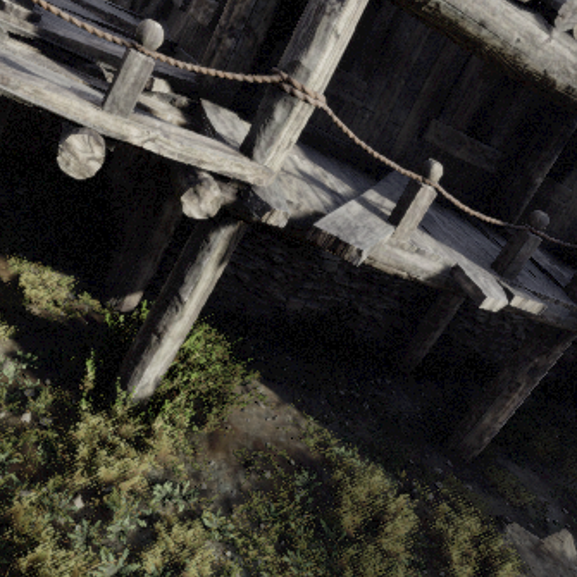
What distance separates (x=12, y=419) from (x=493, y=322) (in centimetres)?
819

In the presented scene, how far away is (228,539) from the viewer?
5.11 metres

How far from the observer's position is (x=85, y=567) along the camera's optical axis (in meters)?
4.00

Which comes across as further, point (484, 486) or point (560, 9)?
point (484, 486)

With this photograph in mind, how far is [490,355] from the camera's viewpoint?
35.2ft

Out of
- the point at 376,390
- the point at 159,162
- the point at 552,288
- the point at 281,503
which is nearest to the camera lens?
the point at 281,503

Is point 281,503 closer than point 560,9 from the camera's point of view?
No

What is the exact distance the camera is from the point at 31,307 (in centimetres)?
630

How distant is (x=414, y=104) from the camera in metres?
7.36

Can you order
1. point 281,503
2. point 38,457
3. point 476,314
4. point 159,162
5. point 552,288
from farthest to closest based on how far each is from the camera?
point 476,314
point 552,288
point 159,162
point 281,503
point 38,457

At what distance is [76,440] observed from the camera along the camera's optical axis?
495 centimetres

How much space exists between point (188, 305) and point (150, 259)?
212 cm

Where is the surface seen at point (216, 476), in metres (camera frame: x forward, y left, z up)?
(5.66, 0.77, -1.91)

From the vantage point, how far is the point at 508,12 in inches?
189

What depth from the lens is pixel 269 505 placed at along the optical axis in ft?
18.4

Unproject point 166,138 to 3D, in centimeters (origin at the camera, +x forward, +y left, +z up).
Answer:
(406, 94, 114)

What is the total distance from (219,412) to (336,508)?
1529 millimetres

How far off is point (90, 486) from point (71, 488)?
27 centimetres

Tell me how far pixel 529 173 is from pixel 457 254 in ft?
9.63

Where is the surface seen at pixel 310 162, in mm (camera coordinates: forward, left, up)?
(6305, -219, 1448)

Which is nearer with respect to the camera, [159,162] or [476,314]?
[159,162]

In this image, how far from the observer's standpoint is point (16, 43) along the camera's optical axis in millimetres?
5146

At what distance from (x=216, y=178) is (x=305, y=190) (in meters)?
1.10
